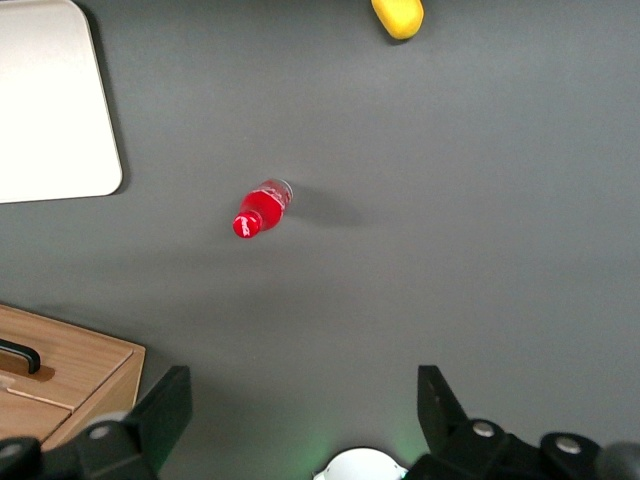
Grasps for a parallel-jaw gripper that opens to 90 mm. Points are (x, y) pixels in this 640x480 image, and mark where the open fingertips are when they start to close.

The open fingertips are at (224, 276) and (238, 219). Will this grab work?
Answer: No

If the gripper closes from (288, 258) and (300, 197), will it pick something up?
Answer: No

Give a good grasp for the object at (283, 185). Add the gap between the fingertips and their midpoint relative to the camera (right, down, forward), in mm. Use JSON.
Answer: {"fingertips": [[250, 249], [259, 189]], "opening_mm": 72, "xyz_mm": [-79, -23, 433]}

